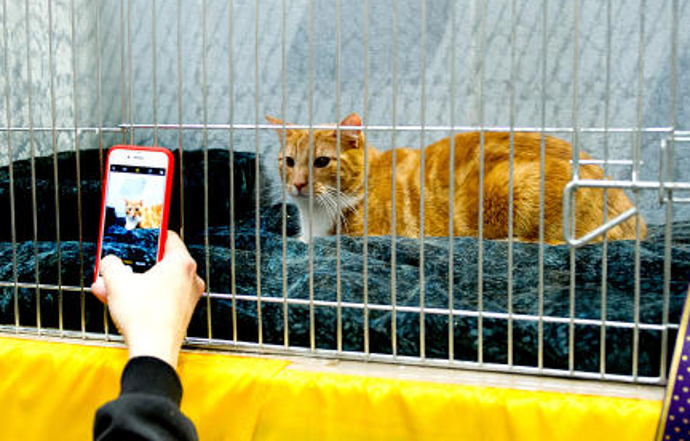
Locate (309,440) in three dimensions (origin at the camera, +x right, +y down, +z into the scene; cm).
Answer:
(-4, 27, 118)

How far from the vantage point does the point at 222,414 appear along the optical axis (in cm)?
121

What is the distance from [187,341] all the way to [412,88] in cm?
174

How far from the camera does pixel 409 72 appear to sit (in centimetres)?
297

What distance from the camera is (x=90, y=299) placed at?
1414 mm

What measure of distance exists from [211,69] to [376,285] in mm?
1694

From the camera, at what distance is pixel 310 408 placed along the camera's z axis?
3.87 ft

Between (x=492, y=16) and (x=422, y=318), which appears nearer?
(x=422, y=318)

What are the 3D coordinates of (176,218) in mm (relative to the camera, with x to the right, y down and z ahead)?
(-311, -4, 1781)

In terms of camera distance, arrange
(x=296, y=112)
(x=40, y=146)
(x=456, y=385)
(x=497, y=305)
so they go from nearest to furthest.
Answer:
(x=456, y=385)
(x=497, y=305)
(x=40, y=146)
(x=296, y=112)

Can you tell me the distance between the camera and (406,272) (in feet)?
4.97

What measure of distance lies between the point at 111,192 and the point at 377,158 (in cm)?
130

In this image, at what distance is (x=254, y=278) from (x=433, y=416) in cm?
43

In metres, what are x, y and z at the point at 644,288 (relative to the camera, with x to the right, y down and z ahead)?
(0.43, 0.10, 1.45)

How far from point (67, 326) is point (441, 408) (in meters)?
0.60

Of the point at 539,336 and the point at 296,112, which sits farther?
the point at 296,112

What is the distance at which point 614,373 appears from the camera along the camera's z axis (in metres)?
1.22

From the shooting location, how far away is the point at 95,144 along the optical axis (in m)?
2.26

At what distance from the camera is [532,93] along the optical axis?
2.98 meters

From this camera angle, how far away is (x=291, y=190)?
88.2 inches

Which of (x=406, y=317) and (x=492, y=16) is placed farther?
(x=492, y=16)

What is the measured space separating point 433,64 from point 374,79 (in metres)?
0.18

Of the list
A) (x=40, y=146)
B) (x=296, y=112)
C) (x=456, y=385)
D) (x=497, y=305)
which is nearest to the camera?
(x=456, y=385)
